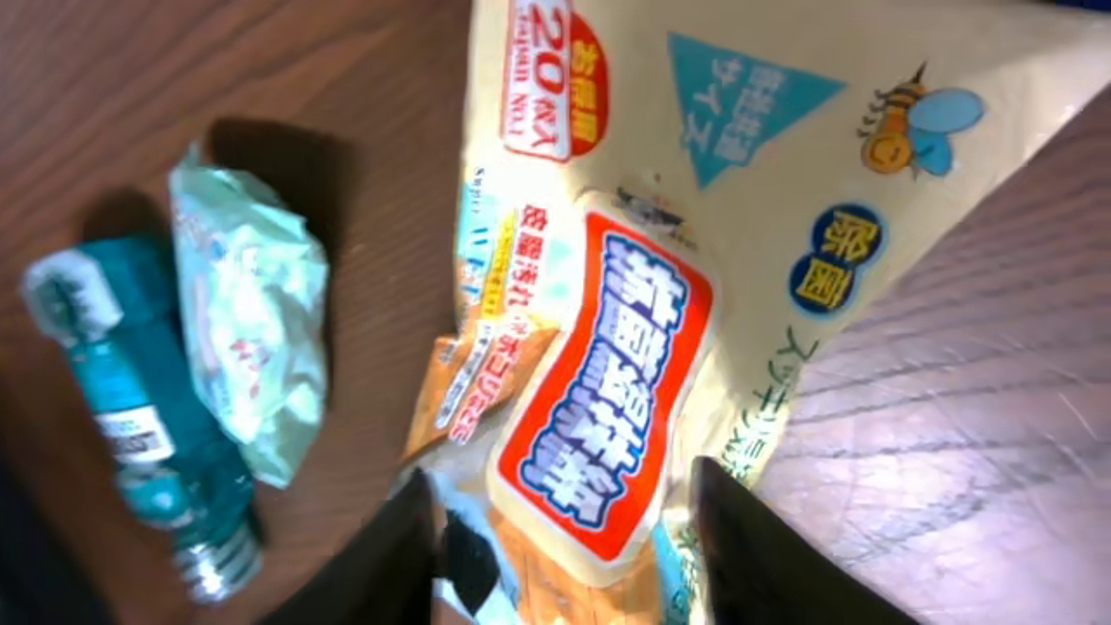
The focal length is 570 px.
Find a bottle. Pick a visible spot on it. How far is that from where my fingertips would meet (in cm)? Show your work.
Where the fingertips would meet: at (549, 517), depth: about 9.5 cm
Bottle: at (98, 287), depth: about 22.2 cm
Ahead = object depth - fingertip depth = 22.2 - 9.5 = 12.7 cm
Right of the fingertips: about -18.0 cm
Down from the fingertips: about -4.4 cm
Straight-line distance = sqrt(ahead^2 + right^2 + down^2) = sqrt(12.7^2 + (-18.0)^2 + (-4.4)^2) = 22.5 cm
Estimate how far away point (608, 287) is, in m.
0.14
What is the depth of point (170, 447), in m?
0.24
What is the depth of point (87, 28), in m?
0.23
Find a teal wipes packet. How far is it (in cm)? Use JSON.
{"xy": [252, 266], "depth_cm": 18.4}
